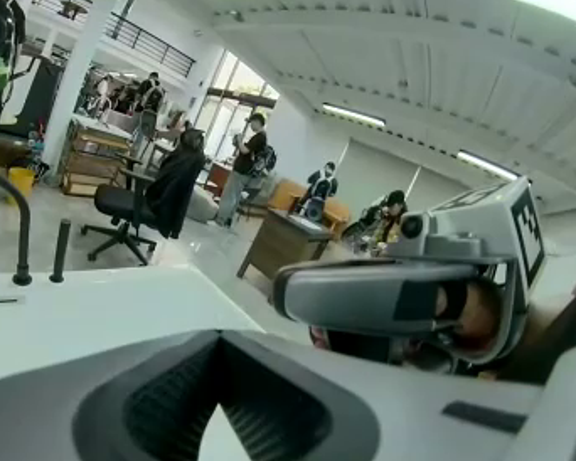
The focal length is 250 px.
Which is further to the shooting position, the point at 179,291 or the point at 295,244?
the point at 295,244

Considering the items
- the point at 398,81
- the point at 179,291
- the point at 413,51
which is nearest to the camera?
the point at 179,291

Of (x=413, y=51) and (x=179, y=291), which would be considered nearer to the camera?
(x=179, y=291)

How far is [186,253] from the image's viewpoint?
1592 millimetres

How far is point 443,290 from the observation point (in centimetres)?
8.8

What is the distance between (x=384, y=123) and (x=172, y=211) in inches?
97.33

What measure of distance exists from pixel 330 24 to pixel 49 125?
214.5 centimetres

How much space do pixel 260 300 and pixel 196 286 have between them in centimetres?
95.0

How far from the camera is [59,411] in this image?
0.038 m

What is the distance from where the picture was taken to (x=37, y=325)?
11.40 inches

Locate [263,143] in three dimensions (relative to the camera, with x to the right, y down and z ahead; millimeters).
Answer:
(-196, -772, 2188)

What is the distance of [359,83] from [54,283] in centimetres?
292.2

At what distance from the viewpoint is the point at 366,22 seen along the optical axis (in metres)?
1.303

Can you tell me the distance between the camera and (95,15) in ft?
3.570

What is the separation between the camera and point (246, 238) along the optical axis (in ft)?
7.987

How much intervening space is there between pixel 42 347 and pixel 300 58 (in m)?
2.913

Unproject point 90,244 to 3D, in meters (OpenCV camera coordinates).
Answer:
(-0.995, 0.095, 1.041)

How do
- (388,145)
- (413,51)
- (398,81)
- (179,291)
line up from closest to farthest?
(179,291) → (413,51) → (398,81) → (388,145)

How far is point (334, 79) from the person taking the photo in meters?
2.608

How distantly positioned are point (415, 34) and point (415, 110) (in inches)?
51.74

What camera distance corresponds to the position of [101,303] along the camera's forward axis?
0.408m

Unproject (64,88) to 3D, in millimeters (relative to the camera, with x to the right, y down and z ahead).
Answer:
(-1520, -1018, 1166)

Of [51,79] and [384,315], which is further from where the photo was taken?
[51,79]
